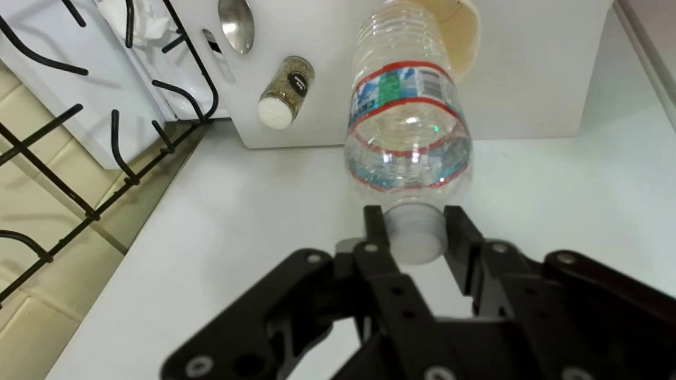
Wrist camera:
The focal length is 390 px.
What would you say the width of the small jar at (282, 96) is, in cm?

4.0 centimetres

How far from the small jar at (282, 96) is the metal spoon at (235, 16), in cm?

10.6 centimetres

